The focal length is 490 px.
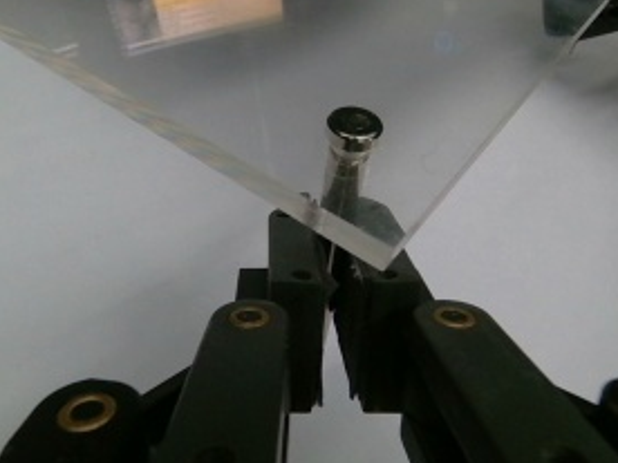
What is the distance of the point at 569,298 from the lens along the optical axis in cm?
17.6

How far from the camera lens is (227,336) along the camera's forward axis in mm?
68

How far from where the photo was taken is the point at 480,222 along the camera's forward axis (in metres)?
0.18

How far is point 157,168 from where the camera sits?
0.16 meters

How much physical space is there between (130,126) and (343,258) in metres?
0.11

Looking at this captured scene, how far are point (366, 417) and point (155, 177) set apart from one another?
0.320ft

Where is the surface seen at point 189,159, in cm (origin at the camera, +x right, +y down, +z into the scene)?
(-4.0, -2.4, 16.3)

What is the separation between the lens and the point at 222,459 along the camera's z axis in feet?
0.16

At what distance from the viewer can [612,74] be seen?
0.27 meters

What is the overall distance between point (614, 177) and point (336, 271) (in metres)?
0.18

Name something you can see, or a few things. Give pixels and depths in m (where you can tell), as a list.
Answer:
- panel (399, 77)
- post (352, 144): 0.092 m

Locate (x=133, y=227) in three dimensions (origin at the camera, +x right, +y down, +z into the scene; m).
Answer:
(-0.053, -0.001, 0.145)

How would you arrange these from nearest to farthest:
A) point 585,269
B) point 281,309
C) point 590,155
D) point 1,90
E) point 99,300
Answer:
1. point 281,309
2. point 99,300
3. point 1,90
4. point 585,269
5. point 590,155

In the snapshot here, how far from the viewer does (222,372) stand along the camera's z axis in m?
0.06

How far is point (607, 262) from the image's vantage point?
7.53 inches

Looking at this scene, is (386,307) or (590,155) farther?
(590,155)

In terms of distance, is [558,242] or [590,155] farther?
[590,155]

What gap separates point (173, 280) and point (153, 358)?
0.02 meters
